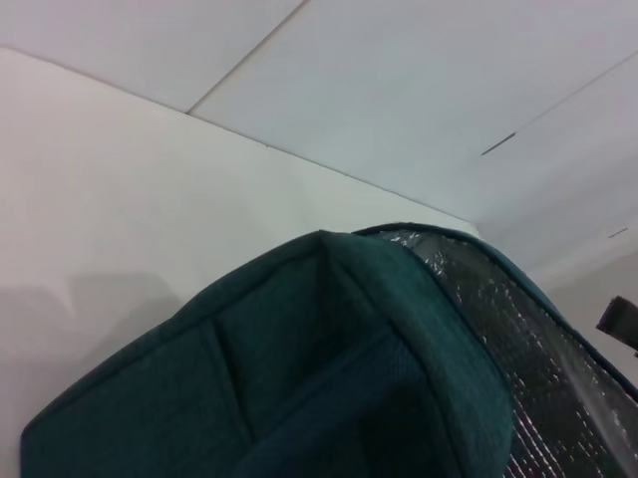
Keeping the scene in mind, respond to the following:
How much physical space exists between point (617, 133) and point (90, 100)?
2.207ft

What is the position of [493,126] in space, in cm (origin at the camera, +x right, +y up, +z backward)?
(19.6, 12.4, -66.1)

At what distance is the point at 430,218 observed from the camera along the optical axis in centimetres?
79.7

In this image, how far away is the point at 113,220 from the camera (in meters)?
0.351

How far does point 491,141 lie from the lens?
0.693 metres

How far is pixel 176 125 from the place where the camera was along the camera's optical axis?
0.452 m

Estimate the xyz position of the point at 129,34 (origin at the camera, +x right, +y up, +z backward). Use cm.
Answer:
(-11.5, 13.0, -38.2)

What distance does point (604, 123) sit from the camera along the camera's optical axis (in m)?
0.754

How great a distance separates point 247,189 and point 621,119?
52.3 centimetres

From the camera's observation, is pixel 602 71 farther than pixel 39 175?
Yes

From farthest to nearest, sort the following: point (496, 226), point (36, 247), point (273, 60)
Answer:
point (496, 226), point (273, 60), point (36, 247)

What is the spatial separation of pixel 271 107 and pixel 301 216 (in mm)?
98

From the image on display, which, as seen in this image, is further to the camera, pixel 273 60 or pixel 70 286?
pixel 273 60

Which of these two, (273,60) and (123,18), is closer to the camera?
(123,18)

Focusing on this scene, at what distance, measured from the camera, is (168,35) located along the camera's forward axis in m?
0.394

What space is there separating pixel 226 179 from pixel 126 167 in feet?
0.324

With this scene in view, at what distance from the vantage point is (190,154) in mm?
447

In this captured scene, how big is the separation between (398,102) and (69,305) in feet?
1.176

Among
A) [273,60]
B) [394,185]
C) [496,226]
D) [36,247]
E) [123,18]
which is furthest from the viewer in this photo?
[496,226]

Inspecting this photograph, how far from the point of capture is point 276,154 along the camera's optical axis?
1.809ft

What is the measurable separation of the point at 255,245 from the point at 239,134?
0.115 meters

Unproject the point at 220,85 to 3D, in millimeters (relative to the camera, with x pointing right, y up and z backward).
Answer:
(-68, 116, -453)

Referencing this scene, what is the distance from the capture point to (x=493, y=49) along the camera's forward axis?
53.0 centimetres
